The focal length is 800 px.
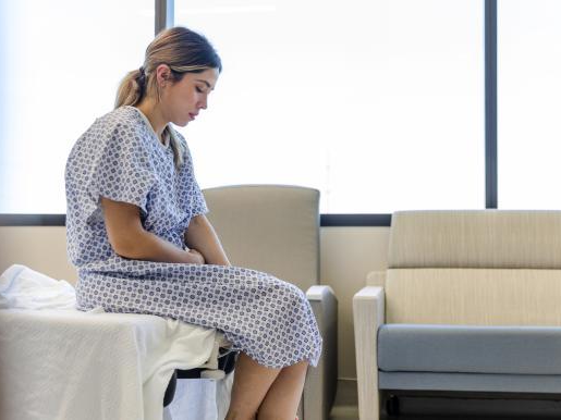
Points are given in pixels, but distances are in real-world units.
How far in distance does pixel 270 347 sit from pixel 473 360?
117 cm

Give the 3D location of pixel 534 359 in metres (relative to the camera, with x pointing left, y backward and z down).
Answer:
(-0.86, -2.72, 0.51)

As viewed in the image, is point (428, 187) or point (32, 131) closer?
point (32, 131)

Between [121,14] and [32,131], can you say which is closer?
[32,131]

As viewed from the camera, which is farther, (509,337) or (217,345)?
(509,337)

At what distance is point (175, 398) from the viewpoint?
6.61ft

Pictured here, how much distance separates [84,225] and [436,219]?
1.95 m

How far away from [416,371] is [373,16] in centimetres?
179

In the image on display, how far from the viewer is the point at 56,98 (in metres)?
3.85

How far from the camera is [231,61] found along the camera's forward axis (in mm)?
3923

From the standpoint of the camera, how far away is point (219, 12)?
3.95 m

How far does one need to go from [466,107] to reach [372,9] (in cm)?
65

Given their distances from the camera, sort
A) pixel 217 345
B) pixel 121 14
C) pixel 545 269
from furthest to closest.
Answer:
pixel 121 14, pixel 545 269, pixel 217 345

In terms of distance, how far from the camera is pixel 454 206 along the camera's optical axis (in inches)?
148

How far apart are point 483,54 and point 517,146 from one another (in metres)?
0.46

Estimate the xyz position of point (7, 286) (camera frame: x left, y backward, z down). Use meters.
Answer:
(0.17, -0.50, 0.05)

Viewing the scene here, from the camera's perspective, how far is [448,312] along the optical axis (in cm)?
333

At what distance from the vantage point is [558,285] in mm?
3277

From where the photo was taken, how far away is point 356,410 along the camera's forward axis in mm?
3384

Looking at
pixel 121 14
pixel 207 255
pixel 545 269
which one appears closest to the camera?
pixel 207 255

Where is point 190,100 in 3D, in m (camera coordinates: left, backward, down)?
(0.22, -1.97, -0.27)

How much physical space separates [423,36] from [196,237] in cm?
207

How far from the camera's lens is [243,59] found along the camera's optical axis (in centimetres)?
390
